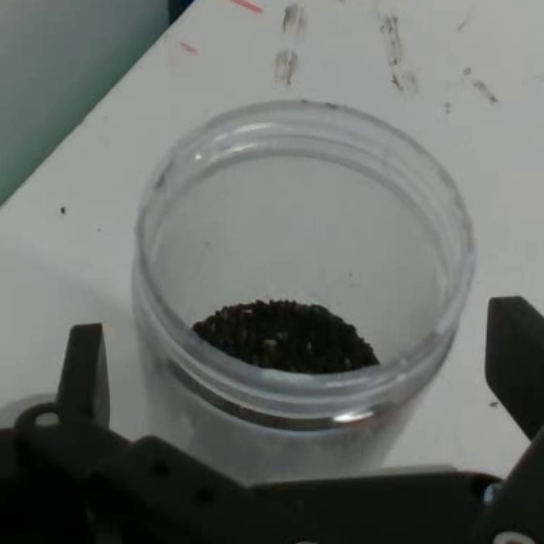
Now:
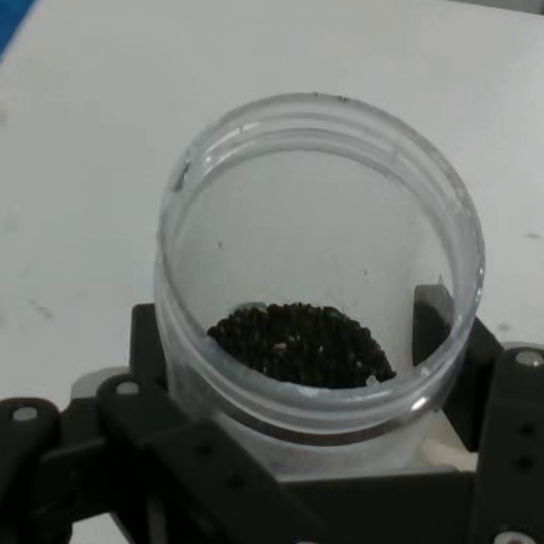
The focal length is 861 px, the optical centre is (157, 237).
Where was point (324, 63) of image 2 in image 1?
out of view
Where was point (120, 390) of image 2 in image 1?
on the gripper
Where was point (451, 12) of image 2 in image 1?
out of view
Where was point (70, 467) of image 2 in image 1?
moved
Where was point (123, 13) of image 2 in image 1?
out of view
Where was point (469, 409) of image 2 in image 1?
moved
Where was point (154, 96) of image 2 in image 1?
out of view
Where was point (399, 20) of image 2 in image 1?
out of view
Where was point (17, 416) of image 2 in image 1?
on the gripper
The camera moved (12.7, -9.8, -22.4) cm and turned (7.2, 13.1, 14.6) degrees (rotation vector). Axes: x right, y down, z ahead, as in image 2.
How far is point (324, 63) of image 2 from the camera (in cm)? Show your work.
In image 1: out of view, so can't triangulate
Depth by eye ~ 84.1 cm
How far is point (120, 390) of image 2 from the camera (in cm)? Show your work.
In image 1: it moves with the camera, so can't triangulate
Depth by eye ~ 14.2 cm
